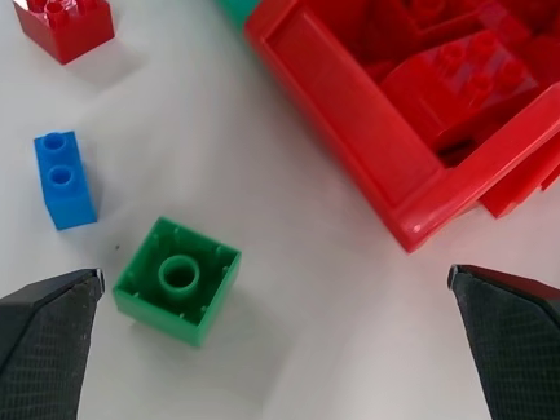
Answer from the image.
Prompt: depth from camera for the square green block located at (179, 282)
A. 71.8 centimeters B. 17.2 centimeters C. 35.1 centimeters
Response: B.

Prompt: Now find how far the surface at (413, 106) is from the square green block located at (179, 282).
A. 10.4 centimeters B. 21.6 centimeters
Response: A.

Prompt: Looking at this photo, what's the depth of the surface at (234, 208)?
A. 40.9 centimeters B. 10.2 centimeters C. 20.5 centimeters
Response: C.

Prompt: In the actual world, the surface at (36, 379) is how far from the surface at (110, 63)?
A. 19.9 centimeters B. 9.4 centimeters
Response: A.

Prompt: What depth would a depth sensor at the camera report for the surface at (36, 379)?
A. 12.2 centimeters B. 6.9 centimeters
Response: B.

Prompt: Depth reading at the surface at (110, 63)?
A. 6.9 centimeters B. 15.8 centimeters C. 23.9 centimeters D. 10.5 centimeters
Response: C.

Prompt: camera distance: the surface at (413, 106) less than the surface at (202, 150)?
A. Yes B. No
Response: A.

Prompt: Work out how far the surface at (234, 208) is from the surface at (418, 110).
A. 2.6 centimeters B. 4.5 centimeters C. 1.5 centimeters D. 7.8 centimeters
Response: D.

